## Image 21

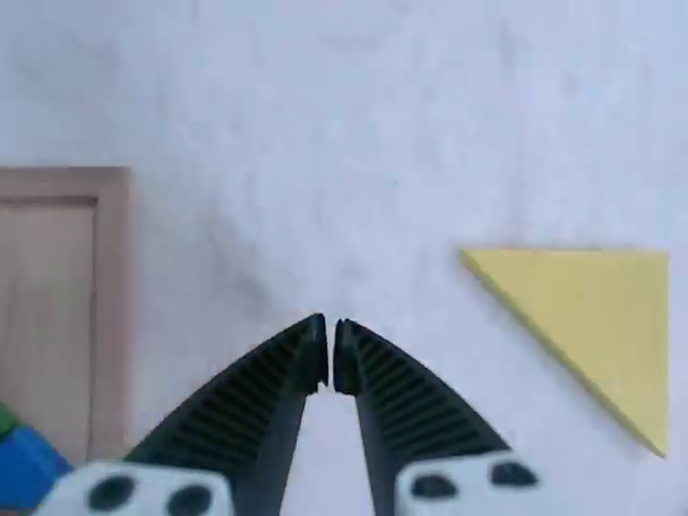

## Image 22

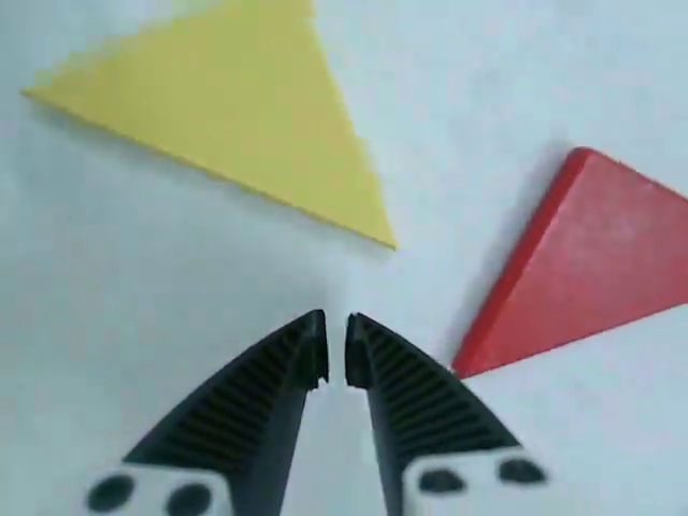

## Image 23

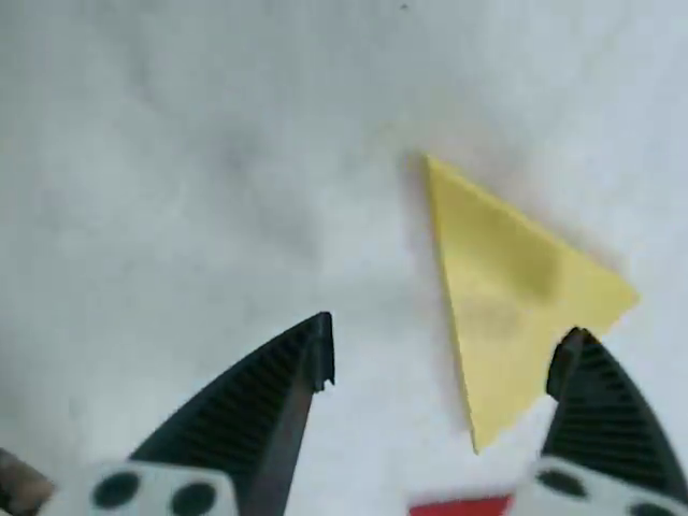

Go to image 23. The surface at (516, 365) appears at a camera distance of 6 in.
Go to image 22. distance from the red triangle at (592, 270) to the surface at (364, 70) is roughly 3 in
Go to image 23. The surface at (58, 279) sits 5 in from the camera.
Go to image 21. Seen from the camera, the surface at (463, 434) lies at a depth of 3 in.
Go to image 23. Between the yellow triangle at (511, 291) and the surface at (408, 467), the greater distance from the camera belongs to the surface at (408, 467).
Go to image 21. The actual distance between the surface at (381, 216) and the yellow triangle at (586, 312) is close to 3 in.
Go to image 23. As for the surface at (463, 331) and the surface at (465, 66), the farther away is the surface at (463, 331).
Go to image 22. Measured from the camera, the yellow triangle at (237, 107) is 5 in away.
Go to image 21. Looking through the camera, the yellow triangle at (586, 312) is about 7 in away.
